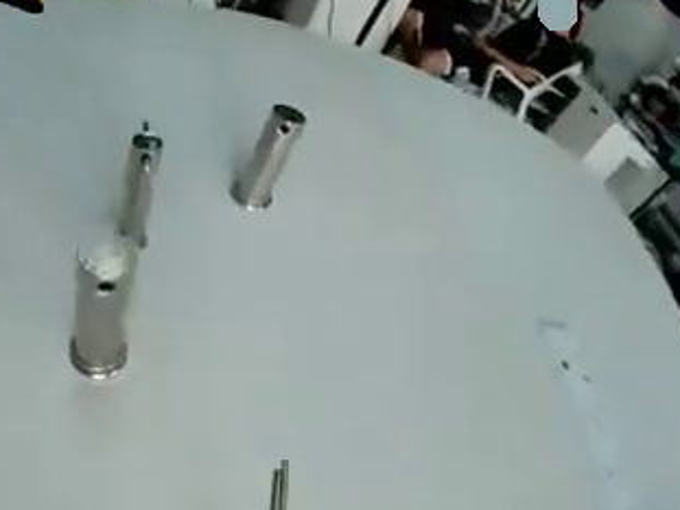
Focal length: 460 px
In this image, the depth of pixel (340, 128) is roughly 40.3 cm.
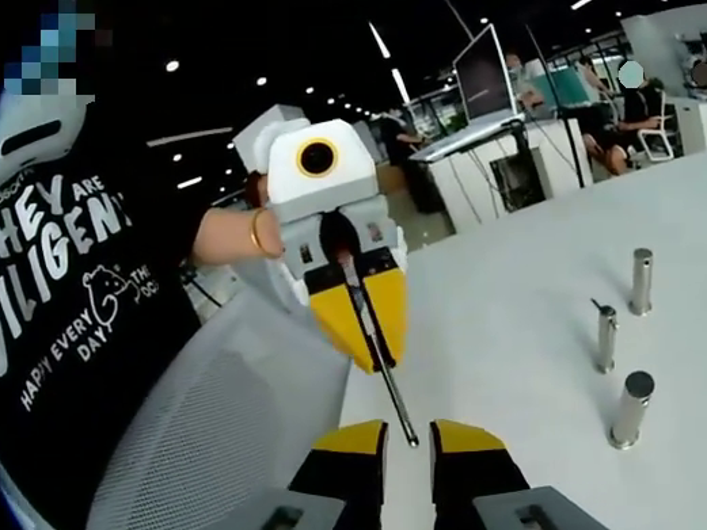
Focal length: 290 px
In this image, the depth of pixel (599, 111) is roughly 168.8 cm.
